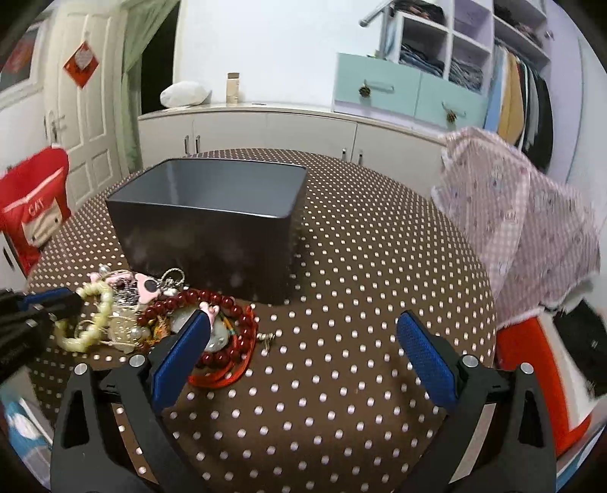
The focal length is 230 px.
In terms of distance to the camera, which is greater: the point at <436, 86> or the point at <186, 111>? the point at <186, 111>
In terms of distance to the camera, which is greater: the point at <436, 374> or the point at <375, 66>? the point at <375, 66>
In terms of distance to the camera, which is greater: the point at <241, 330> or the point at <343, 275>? the point at <343, 275>
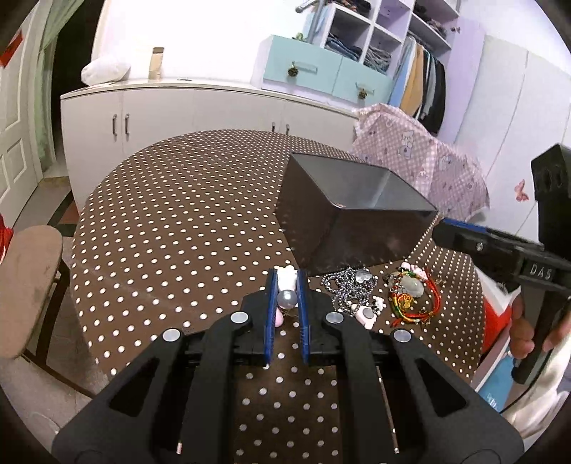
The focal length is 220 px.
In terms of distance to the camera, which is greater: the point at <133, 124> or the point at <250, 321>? the point at <133, 124>
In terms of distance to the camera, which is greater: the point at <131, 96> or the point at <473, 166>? the point at <473, 166>
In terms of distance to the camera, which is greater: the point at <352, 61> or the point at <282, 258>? the point at <352, 61>
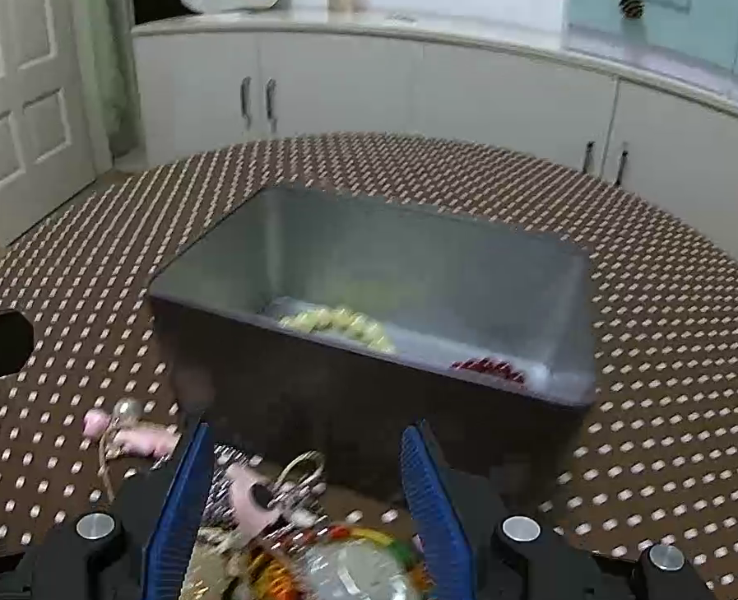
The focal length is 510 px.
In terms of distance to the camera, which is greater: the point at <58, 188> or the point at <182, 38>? the point at <58, 188>
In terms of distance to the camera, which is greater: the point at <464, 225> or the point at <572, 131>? the point at <572, 131>
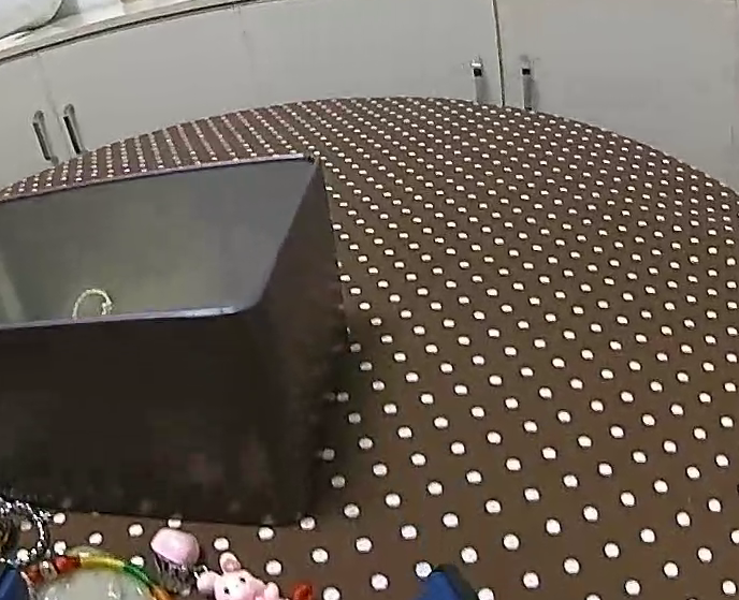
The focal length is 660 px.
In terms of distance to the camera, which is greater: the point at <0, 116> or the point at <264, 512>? the point at <0, 116>
